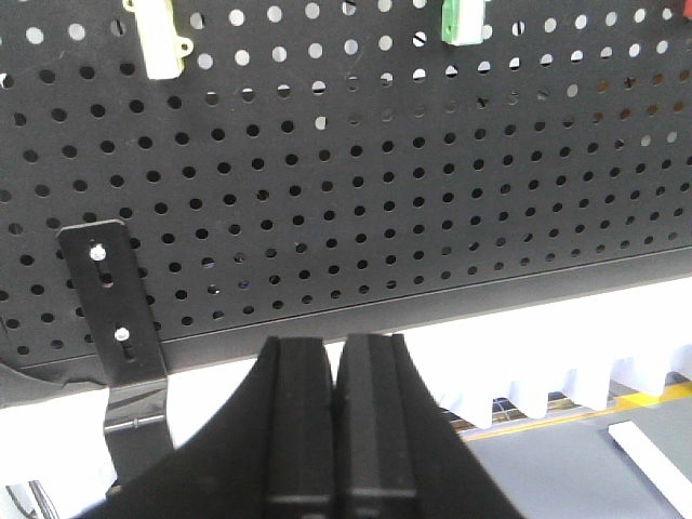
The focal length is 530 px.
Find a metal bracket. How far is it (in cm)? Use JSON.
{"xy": [97, 251], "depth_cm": 25.5}
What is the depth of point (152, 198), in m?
0.253
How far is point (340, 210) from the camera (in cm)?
27.6
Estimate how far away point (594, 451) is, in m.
1.278
